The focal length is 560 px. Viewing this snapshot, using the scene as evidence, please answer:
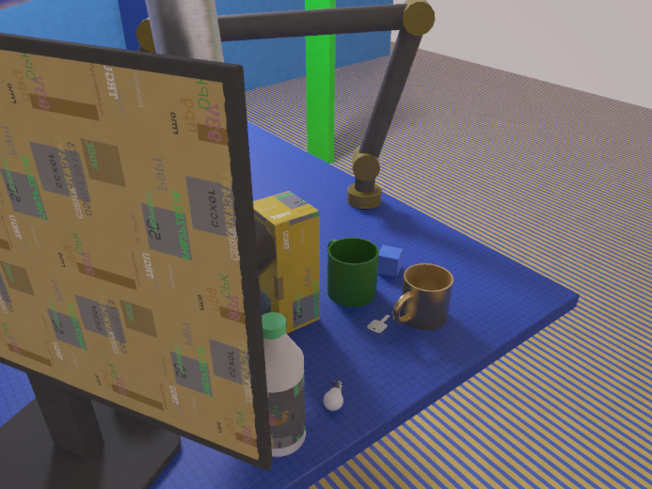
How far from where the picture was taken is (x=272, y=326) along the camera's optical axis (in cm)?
59.3

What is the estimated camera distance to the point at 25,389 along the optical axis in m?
0.76

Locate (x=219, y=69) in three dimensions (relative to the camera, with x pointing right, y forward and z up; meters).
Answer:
(-0.058, 0.311, 0.096)

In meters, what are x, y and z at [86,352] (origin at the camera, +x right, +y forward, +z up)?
(-0.221, 0.517, -0.100)

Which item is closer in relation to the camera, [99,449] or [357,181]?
[99,449]

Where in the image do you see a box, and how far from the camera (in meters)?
(292, 259), 0.798 meters

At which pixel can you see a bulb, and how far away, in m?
(334, 397), 0.717 m

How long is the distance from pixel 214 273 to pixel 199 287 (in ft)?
0.07

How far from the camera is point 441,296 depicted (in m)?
0.84

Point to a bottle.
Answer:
(283, 386)

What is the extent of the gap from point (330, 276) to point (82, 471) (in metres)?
0.45

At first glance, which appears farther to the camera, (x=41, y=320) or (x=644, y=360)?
(x=644, y=360)

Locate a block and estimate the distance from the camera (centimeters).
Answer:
[389, 260], 98.0 centimeters

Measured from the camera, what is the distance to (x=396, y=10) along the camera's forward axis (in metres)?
1.02

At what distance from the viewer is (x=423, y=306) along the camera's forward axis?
0.84 metres

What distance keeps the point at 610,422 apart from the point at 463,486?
57.3 centimetres

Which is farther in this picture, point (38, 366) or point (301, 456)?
point (301, 456)

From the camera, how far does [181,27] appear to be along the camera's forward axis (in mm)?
569

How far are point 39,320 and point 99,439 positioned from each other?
21.1 centimetres

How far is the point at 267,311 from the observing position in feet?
2.85

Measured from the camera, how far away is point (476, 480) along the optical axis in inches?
62.70
